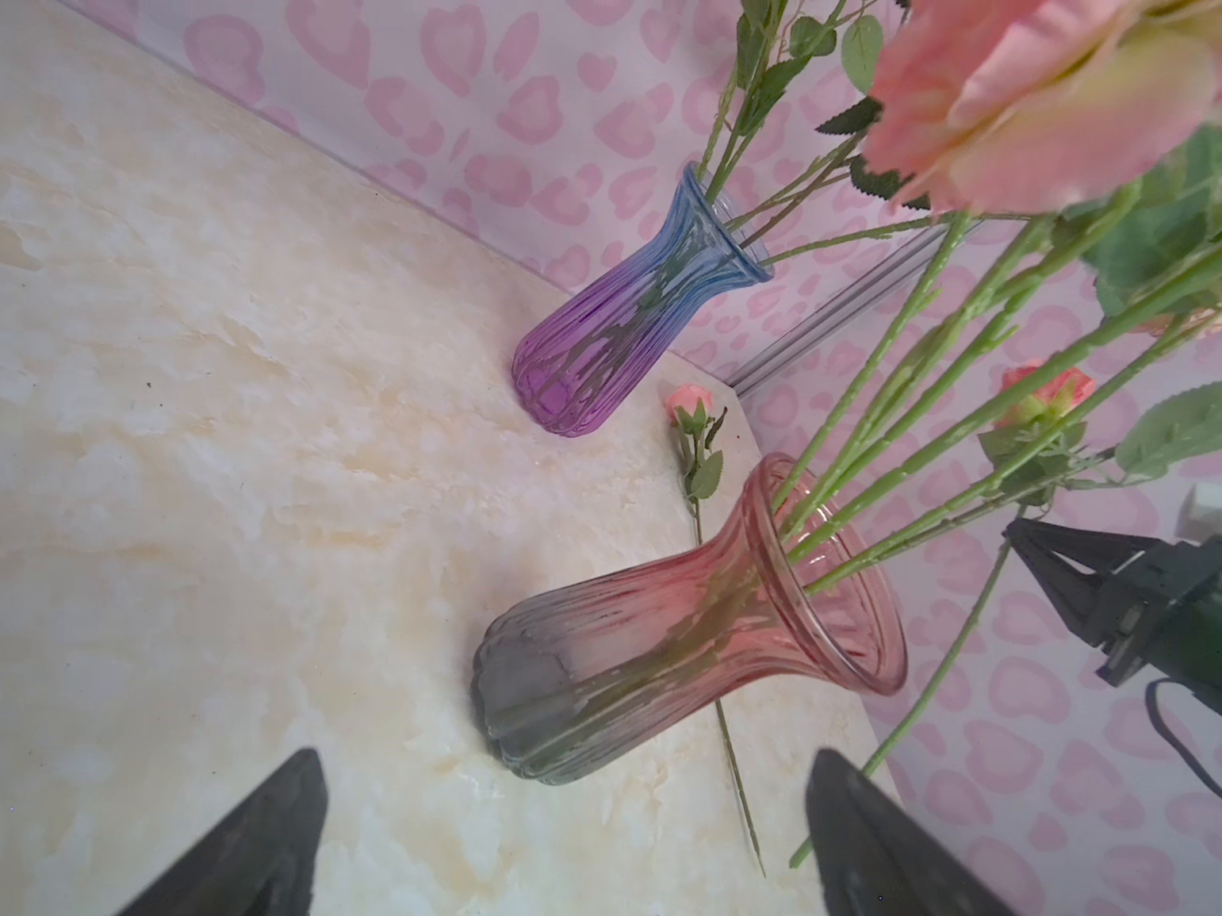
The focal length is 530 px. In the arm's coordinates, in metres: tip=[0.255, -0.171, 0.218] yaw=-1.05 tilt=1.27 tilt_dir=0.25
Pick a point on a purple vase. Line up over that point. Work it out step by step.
Purple vase: pixel (611, 330)
Spot straight below the gripper: (217, 886)
Error right in the picture ≈ 0.138 m
Error up in the picture ≈ 0.350 m
Picture right, in the arm's axes = (cos(yaw), sin(yaw)) = (cos(-1.05), sin(-1.05)) = (0.498, -0.867)
Picture up, in the arm's axes = (-sin(yaw), cos(yaw)) = (0.867, 0.498)
Move = error right × picture right + error up × picture up = 0.138 × (0.498, -0.867) + 0.350 × (0.867, 0.498) = (0.372, 0.055) m
New position = tip + move = (0.255, -0.171) + (0.372, 0.055) = (0.627, -0.116) m
Distance to move = √(0.372² + 0.055²) = 0.376 m
Lined up before the move (within 0.02 m)? 0.376 ≥ 0.02, so no
